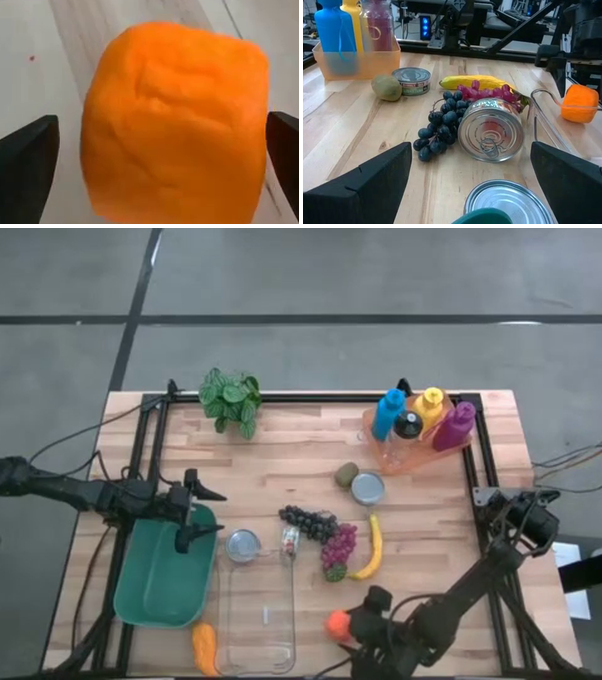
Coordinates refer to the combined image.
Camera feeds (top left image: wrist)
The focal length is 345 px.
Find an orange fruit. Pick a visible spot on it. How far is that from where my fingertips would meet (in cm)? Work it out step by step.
Where the fingertips would meet: pixel (170, 133), depth ≈ 10.9 cm
Orange fruit: pixel (173, 131), depth ≈ 9.9 cm
Forward = object depth − fingertip depth = 9.9 − 10.9 = -1.0 cm
Right of the fingertips ≈ 0.0 cm
Down from the fingertips ≈ -0.2 cm
Total distance = √(forward² + right² + down²) = √((-1.0)² + 0.0² + (-0.2)²) = 1.0 cm
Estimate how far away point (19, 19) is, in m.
0.188
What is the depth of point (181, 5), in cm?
18.1
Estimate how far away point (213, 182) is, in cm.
10.1
